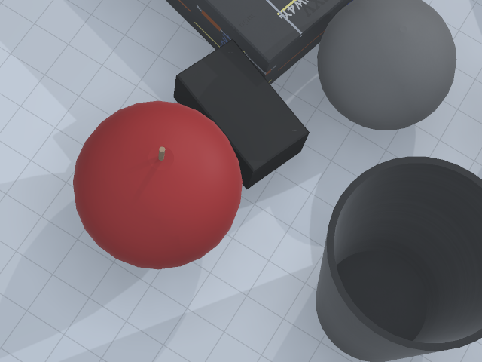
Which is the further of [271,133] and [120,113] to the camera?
[271,133]

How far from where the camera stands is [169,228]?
464mm

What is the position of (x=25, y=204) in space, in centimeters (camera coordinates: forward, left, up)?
(52.3, 10.5, -1.2)

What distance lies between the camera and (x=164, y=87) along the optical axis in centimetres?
55.2

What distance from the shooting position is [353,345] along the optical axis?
18.91 inches

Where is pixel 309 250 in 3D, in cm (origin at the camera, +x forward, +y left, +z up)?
(53.1, -3.4, -3.4)

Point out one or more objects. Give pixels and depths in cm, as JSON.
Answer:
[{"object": "box", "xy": [242, 110], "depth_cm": 52.2}]

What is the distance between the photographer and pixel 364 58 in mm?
502

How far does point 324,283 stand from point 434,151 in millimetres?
131

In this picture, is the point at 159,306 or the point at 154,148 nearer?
the point at 154,148

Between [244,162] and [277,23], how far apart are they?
7.1 cm

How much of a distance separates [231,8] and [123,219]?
129 millimetres

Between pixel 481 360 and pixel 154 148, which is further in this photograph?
pixel 481 360

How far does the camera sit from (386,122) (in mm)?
519

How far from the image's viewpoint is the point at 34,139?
535mm

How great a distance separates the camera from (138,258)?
47.6 cm

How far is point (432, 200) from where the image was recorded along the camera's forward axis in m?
0.476

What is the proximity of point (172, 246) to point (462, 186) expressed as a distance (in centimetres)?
12.7
